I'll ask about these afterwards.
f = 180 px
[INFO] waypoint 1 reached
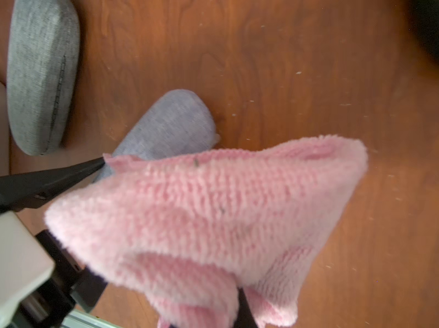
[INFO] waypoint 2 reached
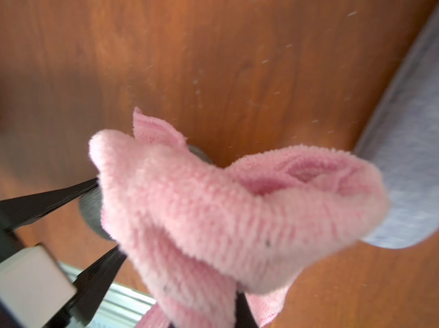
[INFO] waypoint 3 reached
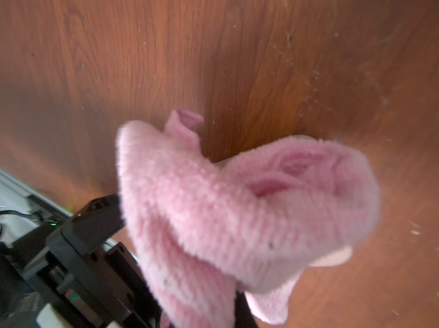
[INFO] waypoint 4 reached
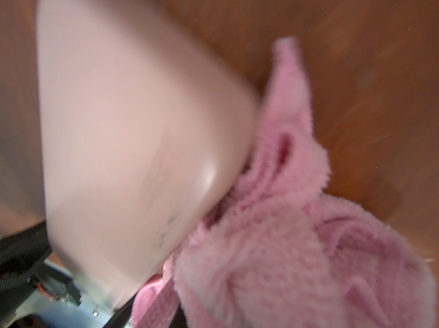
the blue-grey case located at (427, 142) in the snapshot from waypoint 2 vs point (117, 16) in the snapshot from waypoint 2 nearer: The blue-grey case located at (427, 142) in the snapshot from waypoint 2.
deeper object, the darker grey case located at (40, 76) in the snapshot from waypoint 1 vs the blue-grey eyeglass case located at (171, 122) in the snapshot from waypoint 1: The darker grey case.
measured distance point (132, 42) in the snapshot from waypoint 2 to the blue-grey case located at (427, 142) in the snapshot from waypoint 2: 207 mm.
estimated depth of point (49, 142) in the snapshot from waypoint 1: 205 mm.
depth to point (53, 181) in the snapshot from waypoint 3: 287 mm.
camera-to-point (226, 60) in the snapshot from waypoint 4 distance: 65 mm.
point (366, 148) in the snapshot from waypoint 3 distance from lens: 103 mm.
